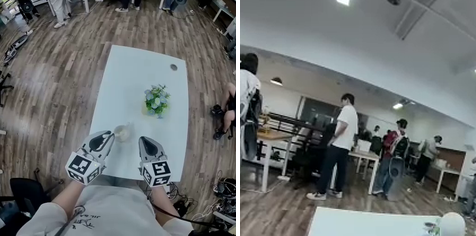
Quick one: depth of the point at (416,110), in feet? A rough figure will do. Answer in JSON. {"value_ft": 19}
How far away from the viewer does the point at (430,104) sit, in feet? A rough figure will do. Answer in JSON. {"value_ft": 13}
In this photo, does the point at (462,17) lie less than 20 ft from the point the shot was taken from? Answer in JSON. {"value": true}
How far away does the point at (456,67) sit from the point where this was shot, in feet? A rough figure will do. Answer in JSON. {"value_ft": 13}
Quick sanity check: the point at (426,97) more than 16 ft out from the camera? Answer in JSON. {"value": false}
